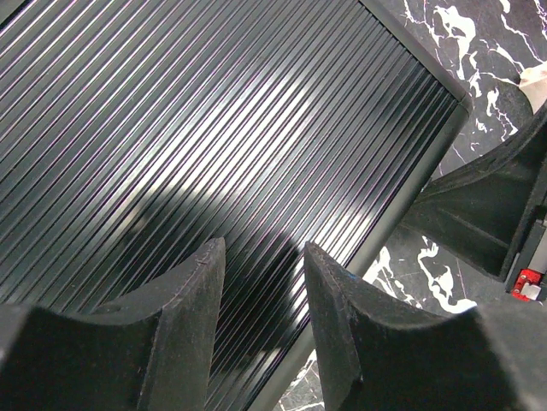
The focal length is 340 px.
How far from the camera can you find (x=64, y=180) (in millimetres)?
135

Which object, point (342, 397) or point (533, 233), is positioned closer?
point (342, 397)

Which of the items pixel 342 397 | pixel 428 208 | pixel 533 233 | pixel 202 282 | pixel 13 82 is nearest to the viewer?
pixel 342 397

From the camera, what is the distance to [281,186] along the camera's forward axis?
0.16 m

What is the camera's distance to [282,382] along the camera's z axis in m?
0.16

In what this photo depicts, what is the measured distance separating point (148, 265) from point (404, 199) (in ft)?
0.42

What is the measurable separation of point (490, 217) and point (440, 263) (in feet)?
0.29

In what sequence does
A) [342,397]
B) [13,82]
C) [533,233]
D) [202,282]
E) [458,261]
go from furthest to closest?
[458,261]
[533,233]
[13,82]
[202,282]
[342,397]

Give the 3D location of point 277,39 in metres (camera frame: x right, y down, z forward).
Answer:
(0.005, -0.079, 0.157)

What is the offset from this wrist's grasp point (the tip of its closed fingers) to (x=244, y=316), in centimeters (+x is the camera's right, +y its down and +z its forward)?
(-0.9, 3.1, 0.4)

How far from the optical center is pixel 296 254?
16.0 centimetres

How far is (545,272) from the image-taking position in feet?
0.53

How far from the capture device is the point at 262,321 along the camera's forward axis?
0.16m

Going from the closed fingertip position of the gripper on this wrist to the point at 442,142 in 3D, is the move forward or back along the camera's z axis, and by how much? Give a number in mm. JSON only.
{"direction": "forward", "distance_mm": 29}

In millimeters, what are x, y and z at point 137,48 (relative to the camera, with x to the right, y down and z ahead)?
(-56, -68, 142)

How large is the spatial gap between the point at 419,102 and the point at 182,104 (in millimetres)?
121

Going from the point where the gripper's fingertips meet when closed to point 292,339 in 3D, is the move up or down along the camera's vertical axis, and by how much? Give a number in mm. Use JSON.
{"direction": "down", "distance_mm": 44}

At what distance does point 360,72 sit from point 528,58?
8.26 inches

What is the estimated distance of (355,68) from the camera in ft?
0.55

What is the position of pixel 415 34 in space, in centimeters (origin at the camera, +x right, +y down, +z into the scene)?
(11.2, -13.1, 25.0)

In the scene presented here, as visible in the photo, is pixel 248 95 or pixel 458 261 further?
pixel 458 261

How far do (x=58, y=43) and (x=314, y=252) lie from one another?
0.13 metres

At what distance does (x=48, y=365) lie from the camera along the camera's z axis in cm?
3.6

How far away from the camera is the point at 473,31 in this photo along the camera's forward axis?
0.860ft

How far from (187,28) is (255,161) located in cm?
6.5

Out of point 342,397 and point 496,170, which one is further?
point 496,170

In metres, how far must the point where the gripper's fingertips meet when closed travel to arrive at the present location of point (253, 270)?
0.01
